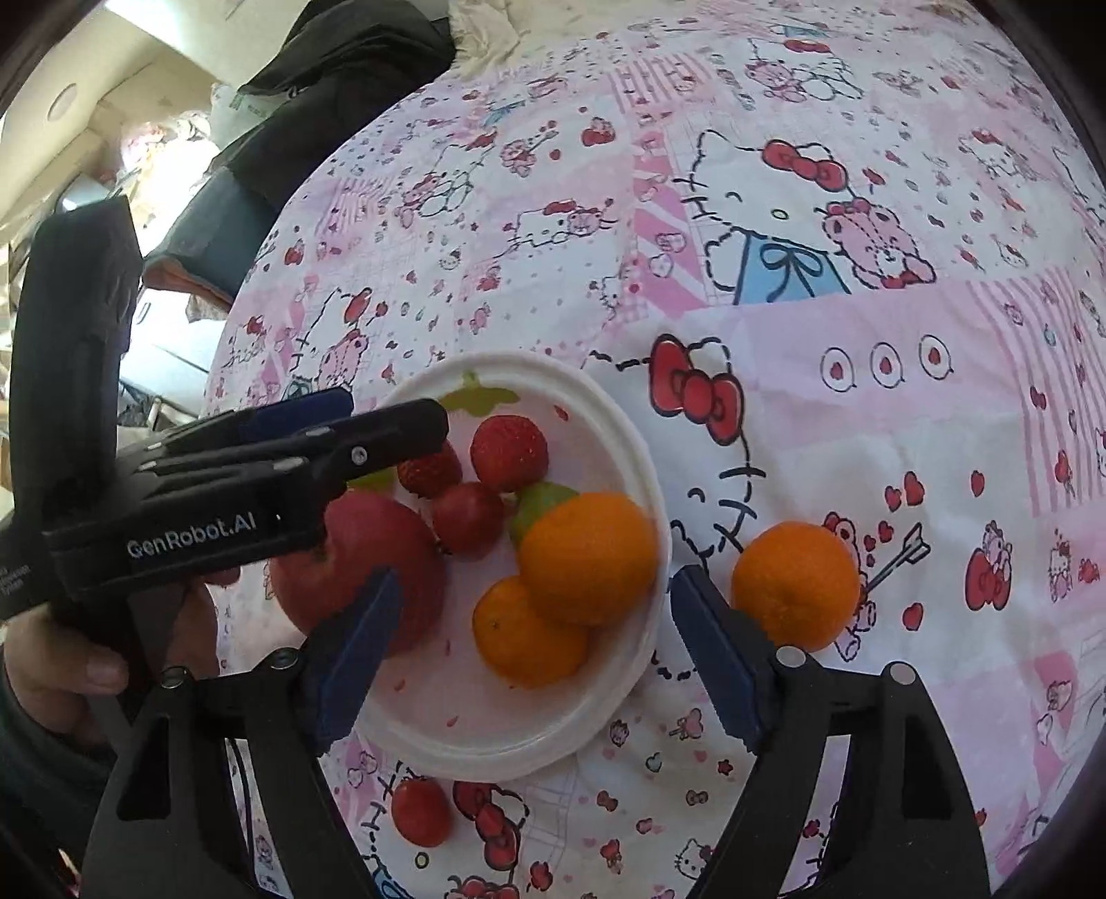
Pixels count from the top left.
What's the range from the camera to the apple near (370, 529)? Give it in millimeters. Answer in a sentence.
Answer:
The apple near (370, 529) lies at roughly 166 mm from the camera.
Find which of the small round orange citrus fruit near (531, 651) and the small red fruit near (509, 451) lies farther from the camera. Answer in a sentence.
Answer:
Comparing the small red fruit near (509, 451) and the small round orange citrus fruit near (531, 651), the more distant object is the small red fruit.
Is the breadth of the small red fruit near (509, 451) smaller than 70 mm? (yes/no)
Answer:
yes
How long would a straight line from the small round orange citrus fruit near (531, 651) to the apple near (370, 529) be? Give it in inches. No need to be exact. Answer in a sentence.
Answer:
The 3D distance between the small round orange citrus fruit near (531, 651) and the apple near (370, 529) comes to 3 in.
